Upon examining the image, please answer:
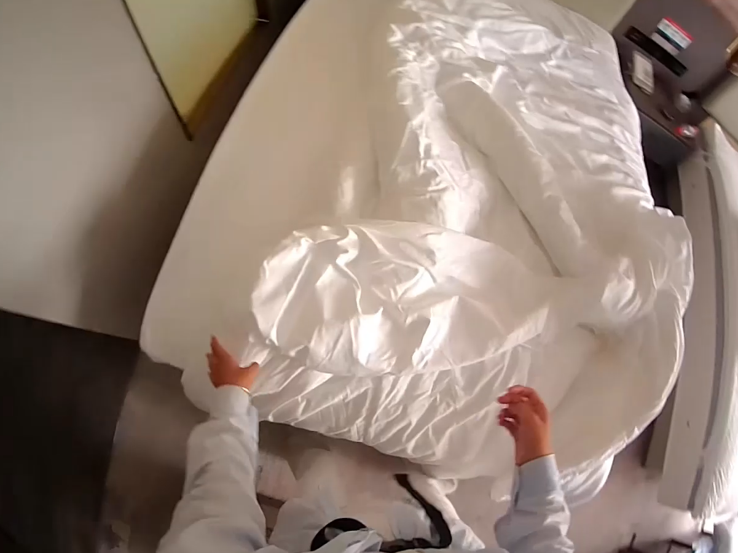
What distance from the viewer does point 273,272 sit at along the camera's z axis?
671 millimetres

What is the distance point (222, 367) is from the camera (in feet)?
1.996

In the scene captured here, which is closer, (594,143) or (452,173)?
(452,173)

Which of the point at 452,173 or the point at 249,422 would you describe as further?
the point at 452,173

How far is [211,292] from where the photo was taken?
0.750 metres

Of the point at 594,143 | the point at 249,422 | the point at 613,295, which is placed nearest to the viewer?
the point at 249,422

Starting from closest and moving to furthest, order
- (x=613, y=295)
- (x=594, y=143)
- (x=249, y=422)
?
(x=249, y=422) < (x=613, y=295) < (x=594, y=143)

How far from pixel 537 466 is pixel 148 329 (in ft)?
2.734

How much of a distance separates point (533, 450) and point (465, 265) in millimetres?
428

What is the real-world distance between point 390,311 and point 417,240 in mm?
148

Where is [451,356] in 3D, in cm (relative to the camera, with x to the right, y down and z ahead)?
(16.5, 15.8, 72.4)

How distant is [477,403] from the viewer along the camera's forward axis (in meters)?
0.748

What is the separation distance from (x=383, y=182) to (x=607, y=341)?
639 mm

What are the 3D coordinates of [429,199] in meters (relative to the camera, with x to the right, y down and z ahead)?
(0.126, -0.159, 0.760)

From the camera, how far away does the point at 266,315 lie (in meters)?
0.644

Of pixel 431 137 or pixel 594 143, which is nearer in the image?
pixel 431 137

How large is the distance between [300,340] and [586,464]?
687 mm

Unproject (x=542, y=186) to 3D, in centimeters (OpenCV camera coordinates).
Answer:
(44.5, -23.1, 87.1)

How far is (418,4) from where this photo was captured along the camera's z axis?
991 millimetres

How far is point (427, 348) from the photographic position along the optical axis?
2.348 ft

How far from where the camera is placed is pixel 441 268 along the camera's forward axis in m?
0.747

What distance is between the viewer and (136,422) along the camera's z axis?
1.123m

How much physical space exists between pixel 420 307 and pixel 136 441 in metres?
1.187
